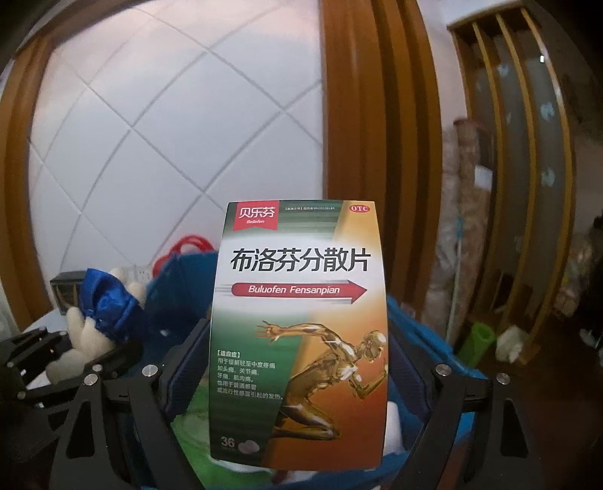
the point at (236, 71) distance to camera:
61cm
the point at (173, 131) z distance from camera:
65cm
the point at (213, 235) or the point at (344, 451) in front:
the point at (344, 451)
distance camera to the point at (182, 165):
70cm
greater camera distance (the point at (264, 58), the point at (181, 394)):
the point at (264, 58)
measured distance the point at (264, 58) to the point at (344, 451):
98cm
